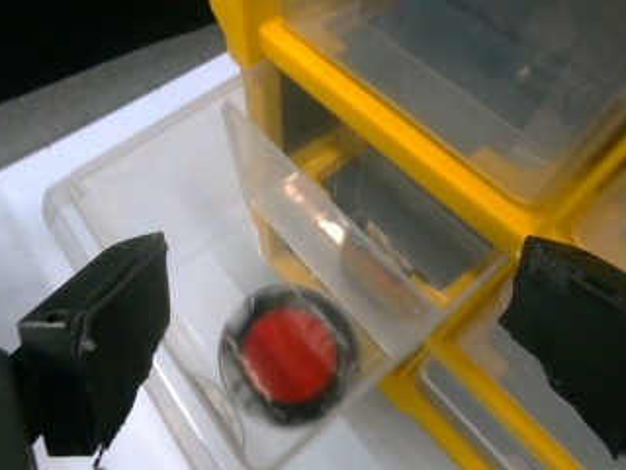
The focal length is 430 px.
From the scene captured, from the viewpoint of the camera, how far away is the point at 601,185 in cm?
9.8

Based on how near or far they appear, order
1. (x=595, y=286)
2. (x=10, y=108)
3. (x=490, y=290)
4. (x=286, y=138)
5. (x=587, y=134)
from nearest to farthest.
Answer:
(x=595, y=286)
(x=587, y=134)
(x=490, y=290)
(x=286, y=138)
(x=10, y=108)

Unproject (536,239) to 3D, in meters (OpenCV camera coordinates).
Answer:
(0.048, 0.001, 0.092)

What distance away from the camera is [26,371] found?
6.1 cm

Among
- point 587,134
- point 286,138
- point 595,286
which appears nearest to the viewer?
point 595,286

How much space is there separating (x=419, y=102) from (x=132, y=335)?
10.0 centimetres

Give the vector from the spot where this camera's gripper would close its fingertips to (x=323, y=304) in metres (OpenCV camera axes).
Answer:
(0.000, 0.026, 0.087)

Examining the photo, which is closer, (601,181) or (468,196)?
(601,181)

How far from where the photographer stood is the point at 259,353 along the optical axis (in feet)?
0.612

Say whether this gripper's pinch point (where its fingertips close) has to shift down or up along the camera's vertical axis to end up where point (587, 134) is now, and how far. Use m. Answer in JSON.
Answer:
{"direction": "up", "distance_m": 0.029}

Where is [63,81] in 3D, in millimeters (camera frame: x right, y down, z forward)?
(-770, -474, 1273)

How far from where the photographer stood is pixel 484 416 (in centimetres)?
19.7

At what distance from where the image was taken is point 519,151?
110 mm

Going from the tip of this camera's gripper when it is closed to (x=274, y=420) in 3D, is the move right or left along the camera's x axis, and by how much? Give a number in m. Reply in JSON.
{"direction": "left", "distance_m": 0.020}

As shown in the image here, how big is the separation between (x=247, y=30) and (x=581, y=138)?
0.385 ft

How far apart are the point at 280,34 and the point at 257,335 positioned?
12.5cm

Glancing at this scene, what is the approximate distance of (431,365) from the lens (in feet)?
0.685

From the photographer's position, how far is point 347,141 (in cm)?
25.3

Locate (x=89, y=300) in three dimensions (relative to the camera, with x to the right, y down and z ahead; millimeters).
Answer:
(-35, 10, 65)

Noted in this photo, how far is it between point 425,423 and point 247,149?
7.99 inches

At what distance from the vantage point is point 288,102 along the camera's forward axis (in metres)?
0.200

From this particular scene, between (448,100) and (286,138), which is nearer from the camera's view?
(448,100)

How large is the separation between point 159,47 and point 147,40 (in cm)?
4.4

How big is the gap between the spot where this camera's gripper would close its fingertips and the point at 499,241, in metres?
0.051

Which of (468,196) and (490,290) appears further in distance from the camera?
(490,290)

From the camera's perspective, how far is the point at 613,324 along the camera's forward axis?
2.73 inches

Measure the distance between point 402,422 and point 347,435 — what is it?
38 mm
